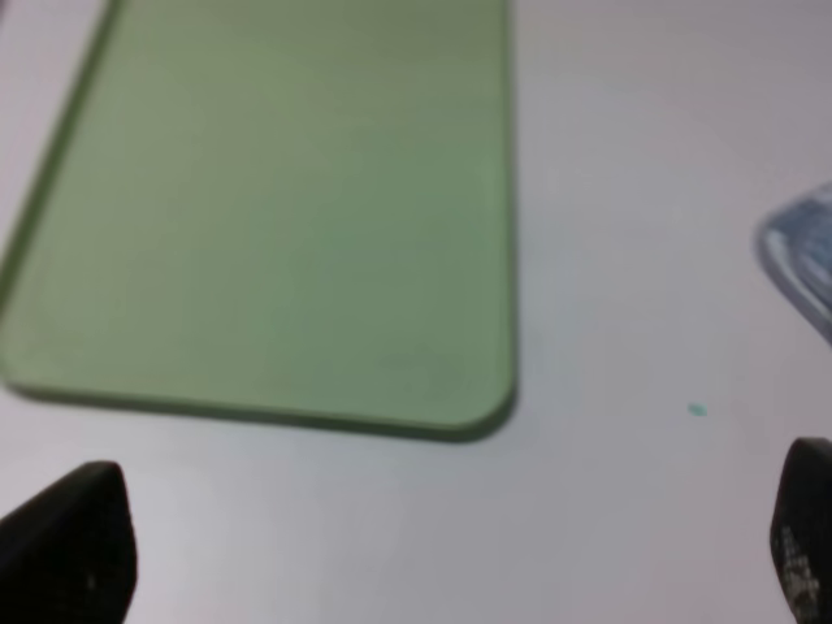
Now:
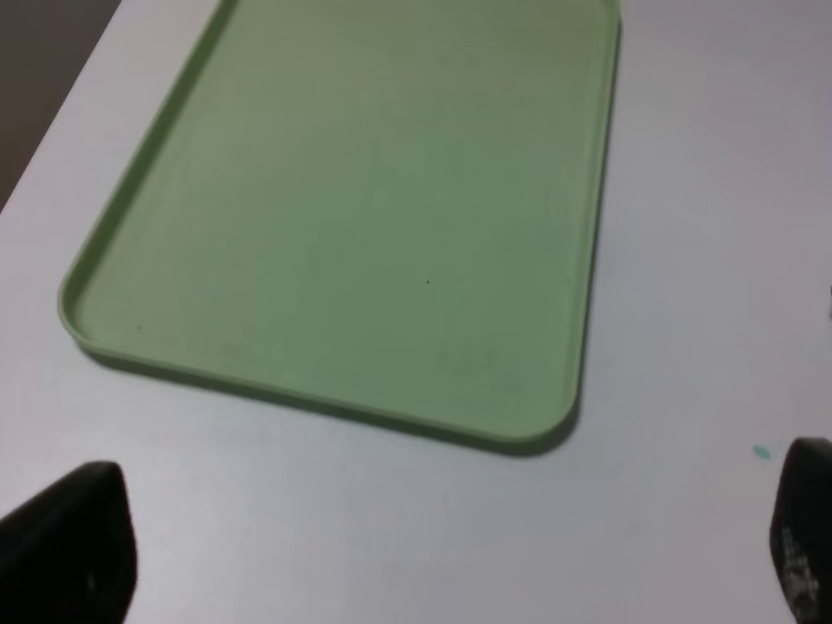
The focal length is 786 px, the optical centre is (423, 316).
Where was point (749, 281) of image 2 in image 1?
[668, 247]
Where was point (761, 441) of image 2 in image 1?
[693, 400]
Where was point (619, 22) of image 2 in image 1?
[521, 4]
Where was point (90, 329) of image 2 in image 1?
[12, 364]
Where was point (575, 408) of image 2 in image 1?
[514, 389]
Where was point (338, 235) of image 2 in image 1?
[263, 242]
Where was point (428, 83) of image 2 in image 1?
[338, 80]
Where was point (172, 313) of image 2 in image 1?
[98, 339]
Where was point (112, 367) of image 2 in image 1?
[41, 400]
